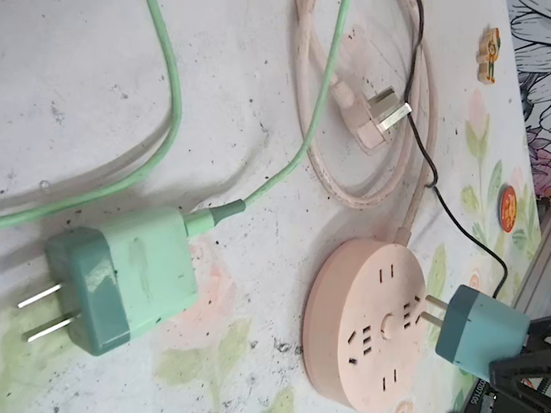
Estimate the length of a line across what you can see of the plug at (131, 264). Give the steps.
Actual span ≈ 4.1 cm
Edge pixels: (119, 218), (149, 328)
Span in the image = √((149 - 119)² + (328 - 218)²) = 114 px
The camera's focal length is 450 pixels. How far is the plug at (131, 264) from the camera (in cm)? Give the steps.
Depth = focal length · actual span / span in the image = 450 · 4.1 / 114 = 16.2 cm
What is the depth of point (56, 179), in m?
0.171
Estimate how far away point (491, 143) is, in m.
0.479
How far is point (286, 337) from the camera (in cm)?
26.2
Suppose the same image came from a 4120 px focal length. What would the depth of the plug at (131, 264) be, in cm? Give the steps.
Depth = focal length · actual span / span in the image = 4120 · 4.1 / 114 = 148.2 cm
